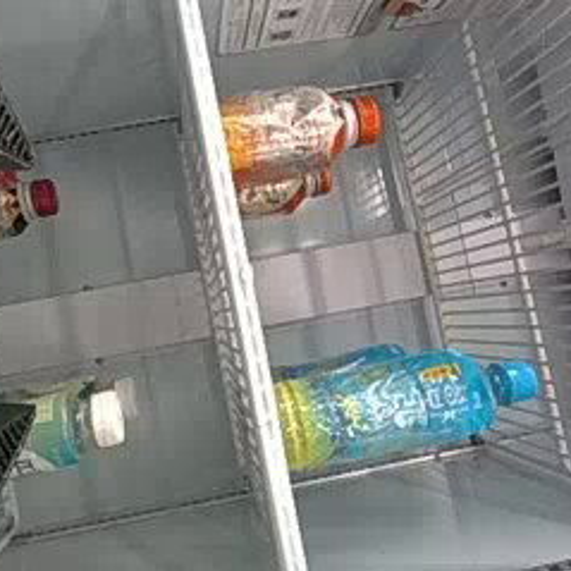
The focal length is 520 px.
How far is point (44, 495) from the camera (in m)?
0.625
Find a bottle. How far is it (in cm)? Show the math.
Position in the image: (412, 402)
Edge pixels: (400, 358), (417, 447)
Size in pixels = sqrt((417 - 400)**2 + (447 - 358)**2) = 91 px
Actual size ~ 6.3 cm
Distance = focal length * actual size / size in pixels = 520 * 6.3 / 91 = 36.0 cm
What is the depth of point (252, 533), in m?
0.502
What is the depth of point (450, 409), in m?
0.358
